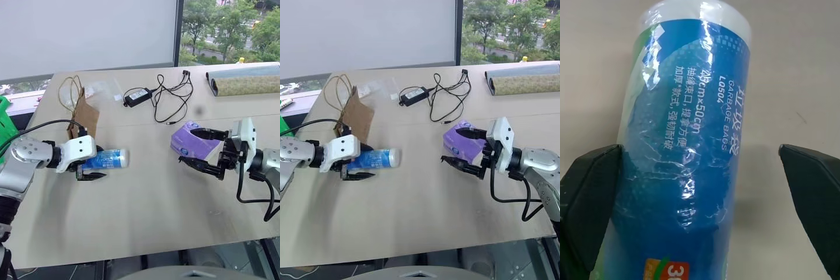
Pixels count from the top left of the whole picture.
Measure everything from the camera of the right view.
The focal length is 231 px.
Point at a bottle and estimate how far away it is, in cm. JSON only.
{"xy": [688, 145], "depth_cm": 8.0}
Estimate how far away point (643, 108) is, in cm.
8.4
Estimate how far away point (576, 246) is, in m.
0.06
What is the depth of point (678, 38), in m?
0.09
